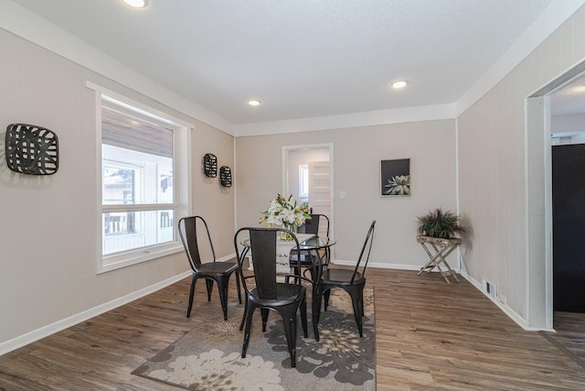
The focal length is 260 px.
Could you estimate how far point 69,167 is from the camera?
7.57ft

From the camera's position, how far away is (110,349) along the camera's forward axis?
1965mm

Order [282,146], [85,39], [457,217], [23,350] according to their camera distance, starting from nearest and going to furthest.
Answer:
[23,350] < [85,39] < [457,217] < [282,146]

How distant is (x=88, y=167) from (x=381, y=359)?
2.98m

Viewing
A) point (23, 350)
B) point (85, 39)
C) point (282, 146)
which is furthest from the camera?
point (282, 146)

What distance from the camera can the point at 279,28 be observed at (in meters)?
2.14

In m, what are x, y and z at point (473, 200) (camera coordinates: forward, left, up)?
(3.33, -2.31, -0.06)

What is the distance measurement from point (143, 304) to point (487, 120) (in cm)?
425

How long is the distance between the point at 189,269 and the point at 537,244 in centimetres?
395

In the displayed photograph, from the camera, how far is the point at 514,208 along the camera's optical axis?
2.38 meters

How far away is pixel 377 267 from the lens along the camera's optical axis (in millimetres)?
4168

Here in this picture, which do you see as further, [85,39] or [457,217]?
[457,217]

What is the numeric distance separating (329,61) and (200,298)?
292 cm

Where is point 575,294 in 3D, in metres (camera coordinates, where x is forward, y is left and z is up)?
(2.46, -2.67, -0.93)

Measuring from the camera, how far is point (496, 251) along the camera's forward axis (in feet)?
8.94

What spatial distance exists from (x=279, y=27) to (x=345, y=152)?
258 centimetres

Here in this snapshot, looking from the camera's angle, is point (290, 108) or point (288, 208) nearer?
point (288, 208)

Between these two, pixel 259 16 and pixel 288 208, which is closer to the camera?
pixel 259 16

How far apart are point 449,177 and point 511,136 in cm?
158

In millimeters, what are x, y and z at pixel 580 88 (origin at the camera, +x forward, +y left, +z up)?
(3029, -3342, 1239)

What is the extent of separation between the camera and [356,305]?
2.12 m

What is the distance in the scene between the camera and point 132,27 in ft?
7.03

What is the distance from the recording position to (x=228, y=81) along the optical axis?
312 centimetres
